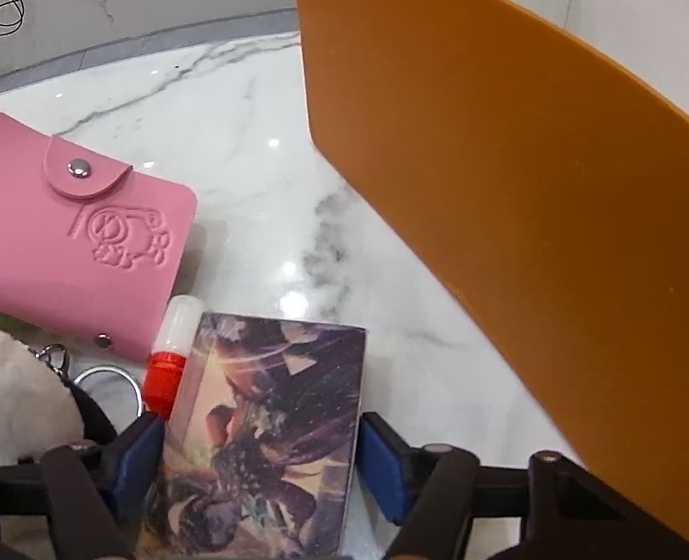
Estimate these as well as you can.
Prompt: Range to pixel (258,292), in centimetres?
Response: 20 centimeters

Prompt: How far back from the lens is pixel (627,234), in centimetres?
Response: 11 centimeters

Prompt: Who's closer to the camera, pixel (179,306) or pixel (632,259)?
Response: pixel (632,259)

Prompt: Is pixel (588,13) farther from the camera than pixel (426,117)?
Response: yes

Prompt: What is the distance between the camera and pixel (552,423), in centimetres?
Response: 16 centimeters

